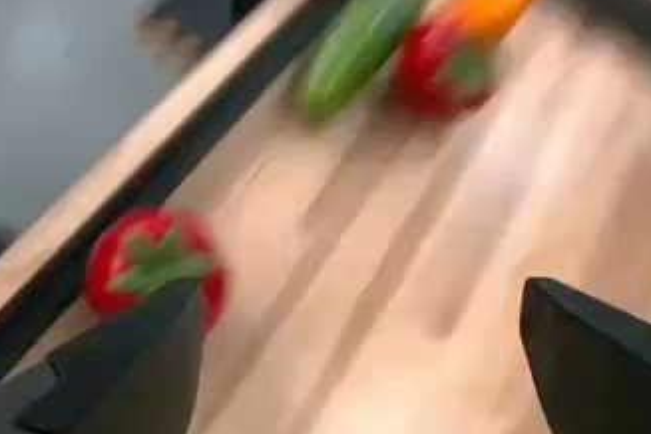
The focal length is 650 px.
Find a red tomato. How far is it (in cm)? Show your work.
Pixel: (156, 249)
Edges: (89, 258), (226, 274)
Apparent size = sqrt((226 - 89)^2 + (274 - 258)^2) = 138 px
Physical size ≈ 6.2 cm
Distance from the camera = focal length * physical size / apparent size = 650 * 6.2 / 138 = 29.2 cm
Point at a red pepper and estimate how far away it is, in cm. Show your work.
Pixel: (442, 84)
Edges: (404, 41), (480, 104)
Apparent size = sqrt((480 - 404)^2 + (104 - 41)^2) = 99 px
Physical size ≈ 6.4 cm
Distance from the camera = focal length * physical size / apparent size = 650 * 6.4 / 99 = 42.0 cm
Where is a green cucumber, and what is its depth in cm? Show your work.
Pixel: (381, 12)
Edges: (334, 24), (383, 62)
Apparent size = sqrt((383 - 334)^2 + (62 - 24)^2) = 62 px
Physical size ≈ 4.1 cm
Distance from the camera = focal length * physical size / apparent size = 650 * 4.1 / 62 = 43.0 cm
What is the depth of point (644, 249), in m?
0.45
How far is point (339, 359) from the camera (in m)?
0.36
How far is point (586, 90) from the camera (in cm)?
50.6
